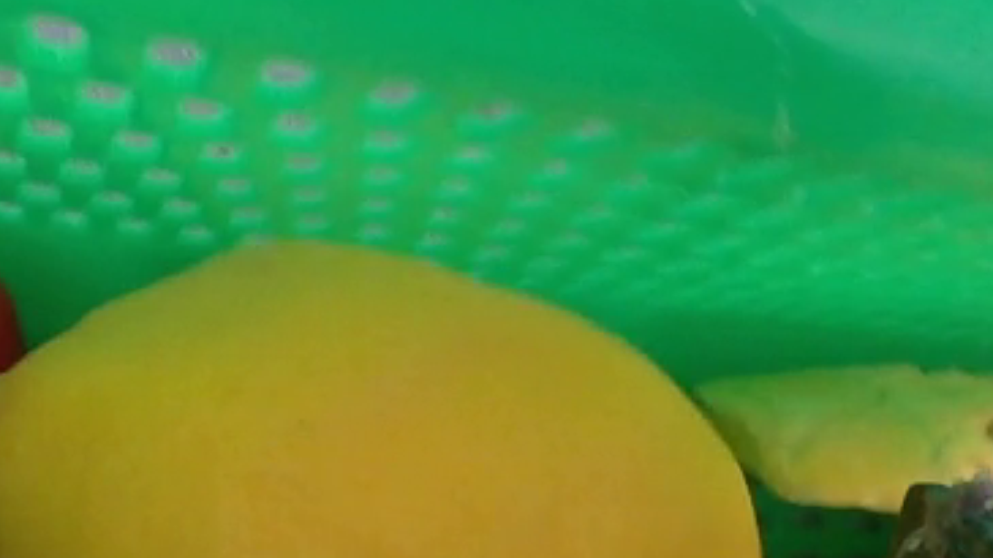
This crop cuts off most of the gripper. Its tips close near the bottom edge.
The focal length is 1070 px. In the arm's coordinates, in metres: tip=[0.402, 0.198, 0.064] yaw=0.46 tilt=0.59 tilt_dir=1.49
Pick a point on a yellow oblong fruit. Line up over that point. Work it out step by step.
Yellow oblong fruit: at (335, 526)
Going straight down, the gripper lands at: (419, 548)
Offset right in the picture ≈ -0.008 m
Offset up in the picture ≈ 0.004 m
Picture right, in the arm's axes = (cos(yaw), sin(yaw)) = (cos(0.46), sin(0.46)) = (0.896, 0.444)
Picture up, in the arm's axes = (-sin(yaw), cos(yaw)) = (-0.444, 0.896)
Move = offset right × picture right + offset up × picture up = -0.008 × (0.896, 0.444) + 0.004 × (-0.444, 0.896) = (-0.009, 0.000) m
Target = tip + move = (0.402, 0.198) + (-0.009, 0.000) = (0.393, 0.198) m
Length of the move = √((-0.009)² + 0.000²) = 0.009 m
Lined up to begin with (within 0.02 m)? 0.009 < 0.02, so yes
